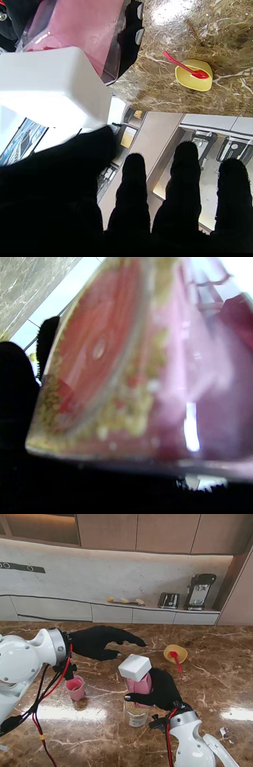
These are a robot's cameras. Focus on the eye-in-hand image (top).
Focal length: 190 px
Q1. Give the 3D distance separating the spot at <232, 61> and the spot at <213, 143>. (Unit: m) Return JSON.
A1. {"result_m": 0.384}

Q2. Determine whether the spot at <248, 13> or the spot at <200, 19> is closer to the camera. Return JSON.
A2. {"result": "spot at <248, 13>"}

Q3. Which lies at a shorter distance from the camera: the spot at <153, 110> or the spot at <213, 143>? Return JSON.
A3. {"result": "spot at <213, 143>"}

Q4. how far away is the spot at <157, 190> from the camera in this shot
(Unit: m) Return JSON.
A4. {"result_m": 0.778}

